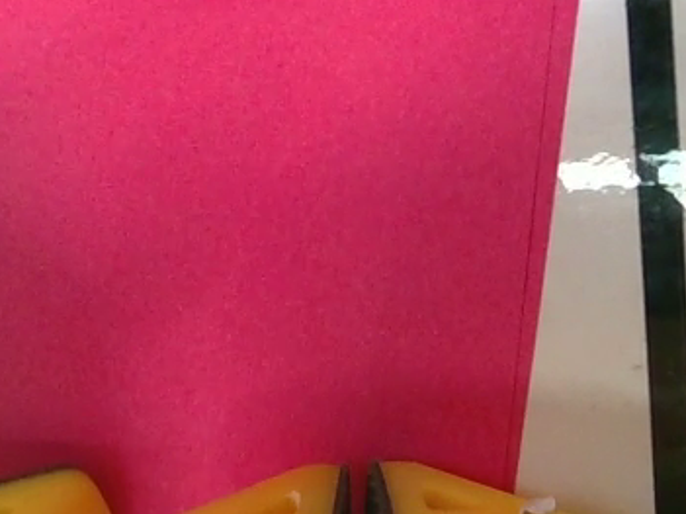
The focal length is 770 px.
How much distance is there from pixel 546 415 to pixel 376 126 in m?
0.035

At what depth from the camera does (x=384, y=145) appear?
0.267 ft

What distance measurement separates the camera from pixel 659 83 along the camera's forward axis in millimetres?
67

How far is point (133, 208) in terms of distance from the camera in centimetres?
9.8

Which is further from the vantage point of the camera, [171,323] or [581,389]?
[171,323]

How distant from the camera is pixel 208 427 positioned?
10.0 cm

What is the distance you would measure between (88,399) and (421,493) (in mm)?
50

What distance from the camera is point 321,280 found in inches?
3.48

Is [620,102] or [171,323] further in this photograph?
[171,323]

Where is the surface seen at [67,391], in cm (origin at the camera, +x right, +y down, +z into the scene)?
(-3.8, 1.9, 10.8)

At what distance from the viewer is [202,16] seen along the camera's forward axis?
0.088 m

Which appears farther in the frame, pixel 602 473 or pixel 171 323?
pixel 171 323

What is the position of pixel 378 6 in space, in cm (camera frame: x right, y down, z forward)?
(0.4, -2.6, 7.8)

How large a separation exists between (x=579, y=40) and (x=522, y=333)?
29mm

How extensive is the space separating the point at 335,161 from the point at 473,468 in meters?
0.037

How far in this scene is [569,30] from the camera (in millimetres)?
71

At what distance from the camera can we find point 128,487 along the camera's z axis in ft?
0.354

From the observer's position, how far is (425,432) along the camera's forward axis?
0.284ft

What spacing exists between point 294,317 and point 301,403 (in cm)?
1.1

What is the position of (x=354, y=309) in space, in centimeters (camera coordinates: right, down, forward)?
(0.1, 0.6, 8.7)
